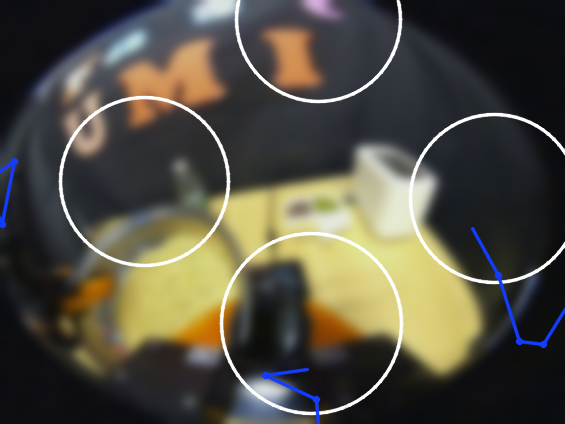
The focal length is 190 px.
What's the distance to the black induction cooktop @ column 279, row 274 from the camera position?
About 28.4 centimeters.
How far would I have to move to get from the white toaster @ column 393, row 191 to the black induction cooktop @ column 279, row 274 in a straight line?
About 25.3 centimeters.
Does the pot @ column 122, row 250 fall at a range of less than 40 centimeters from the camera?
Yes.
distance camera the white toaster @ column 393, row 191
About 29.3 centimeters.
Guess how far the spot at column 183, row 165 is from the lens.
About 36.1 centimeters.
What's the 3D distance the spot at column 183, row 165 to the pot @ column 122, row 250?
About 24.5 centimeters.
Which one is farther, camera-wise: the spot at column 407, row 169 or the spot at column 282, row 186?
The spot at column 282, row 186.
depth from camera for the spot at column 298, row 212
About 47.5 centimeters.
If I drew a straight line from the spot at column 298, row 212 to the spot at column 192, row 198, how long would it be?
About 26.1 centimeters.
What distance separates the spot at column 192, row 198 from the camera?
About 39.6 centimeters.
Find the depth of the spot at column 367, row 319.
About 23.3 centimeters.
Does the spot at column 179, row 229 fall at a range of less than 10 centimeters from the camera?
No.
